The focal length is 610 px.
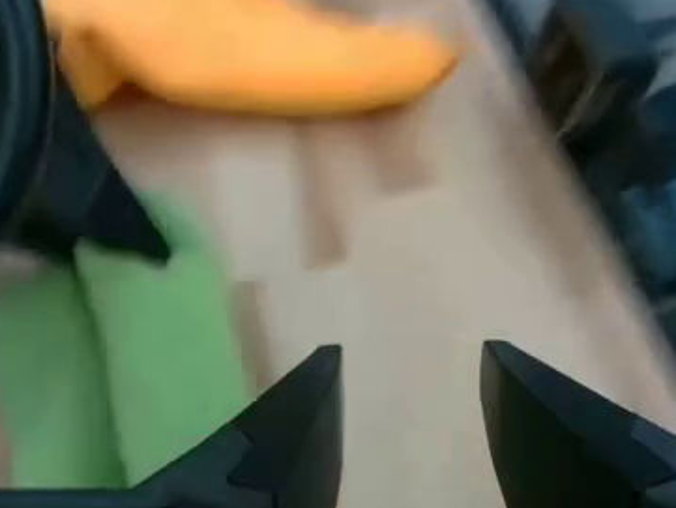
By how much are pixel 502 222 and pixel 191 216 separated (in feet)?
0.43

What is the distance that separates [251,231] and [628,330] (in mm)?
154

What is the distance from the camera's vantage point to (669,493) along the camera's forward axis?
55mm

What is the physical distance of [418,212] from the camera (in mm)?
259

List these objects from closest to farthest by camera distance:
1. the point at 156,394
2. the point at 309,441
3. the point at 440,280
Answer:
1. the point at 309,441
2. the point at 156,394
3. the point at 440,280

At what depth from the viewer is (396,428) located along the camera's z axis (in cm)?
21.3

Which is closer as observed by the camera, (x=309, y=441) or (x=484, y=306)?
(x=309, y=441)

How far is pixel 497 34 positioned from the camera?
29.1 cm

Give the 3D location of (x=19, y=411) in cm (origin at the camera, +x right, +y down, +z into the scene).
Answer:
(-10.7, 5.3, 20.3)

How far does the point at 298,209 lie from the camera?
0.859 ft

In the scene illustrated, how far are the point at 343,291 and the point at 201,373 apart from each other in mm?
68

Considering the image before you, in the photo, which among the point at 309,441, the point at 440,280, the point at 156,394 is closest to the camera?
the point at 309,441

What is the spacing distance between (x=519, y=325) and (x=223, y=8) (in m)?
0.18

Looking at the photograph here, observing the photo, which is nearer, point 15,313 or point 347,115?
point 15,313

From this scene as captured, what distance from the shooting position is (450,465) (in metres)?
0.21

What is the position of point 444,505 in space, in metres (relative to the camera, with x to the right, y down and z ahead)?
(0.036, 0.084, 0.200)

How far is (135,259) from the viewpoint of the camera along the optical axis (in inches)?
8.40

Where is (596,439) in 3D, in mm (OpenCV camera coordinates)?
(29, 21, 67)

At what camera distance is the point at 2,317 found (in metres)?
0.22

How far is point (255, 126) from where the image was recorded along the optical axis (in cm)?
28.1

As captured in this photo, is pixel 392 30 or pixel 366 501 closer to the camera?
pixel 366 501

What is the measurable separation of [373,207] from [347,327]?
0.187ft

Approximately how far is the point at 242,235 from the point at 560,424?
0.19 m
